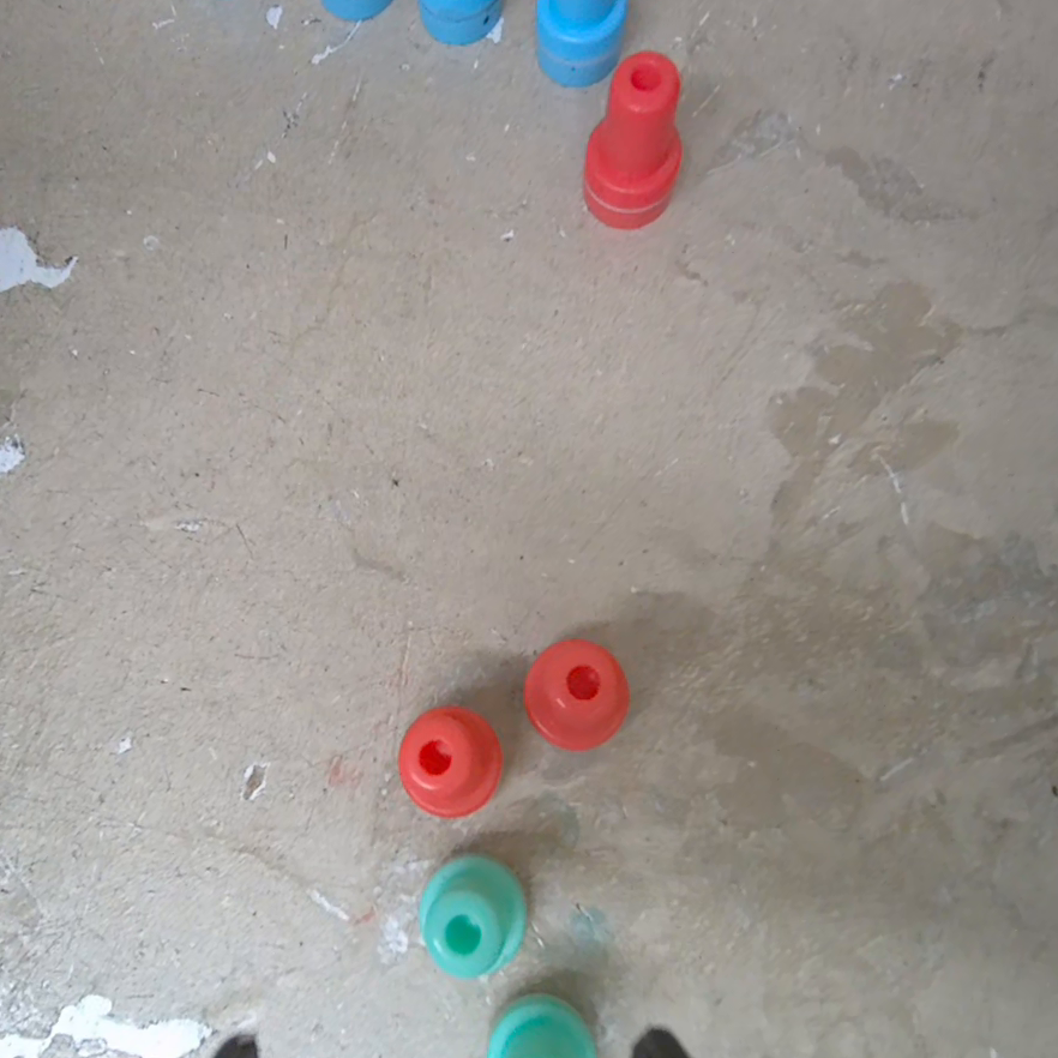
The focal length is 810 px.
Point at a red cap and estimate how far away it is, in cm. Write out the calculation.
Pixel: (578, 690)
Edges: (547, 651), (606, 739)
Size in the image = √((606 − 547)² + (739 − 651)²) = 106 px
Physical size ≈ 2.4 cm
Distance = focal length × physical size ÷ size in the image = 810 × 2.4 ÷ 106 = 18.3 cm
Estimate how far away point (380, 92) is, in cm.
25.2
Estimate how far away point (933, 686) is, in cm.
20.8
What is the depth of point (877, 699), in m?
0.21
